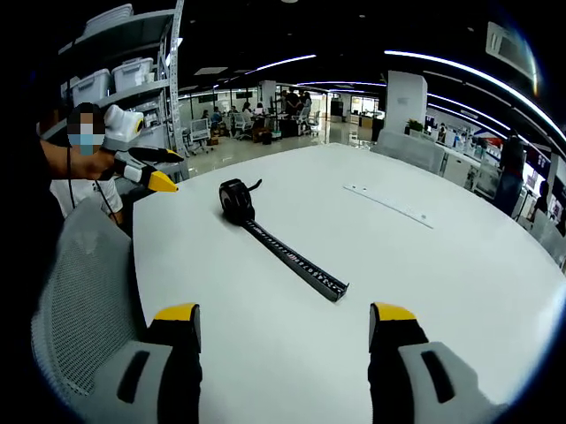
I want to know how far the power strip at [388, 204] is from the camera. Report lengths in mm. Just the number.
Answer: 460
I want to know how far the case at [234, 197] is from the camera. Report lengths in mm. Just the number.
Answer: 360
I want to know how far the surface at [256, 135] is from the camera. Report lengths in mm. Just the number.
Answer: 4351
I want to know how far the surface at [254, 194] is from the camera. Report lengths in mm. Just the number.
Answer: 506
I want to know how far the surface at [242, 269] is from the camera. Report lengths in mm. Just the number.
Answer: 288
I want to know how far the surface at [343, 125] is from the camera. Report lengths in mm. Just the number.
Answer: 5121
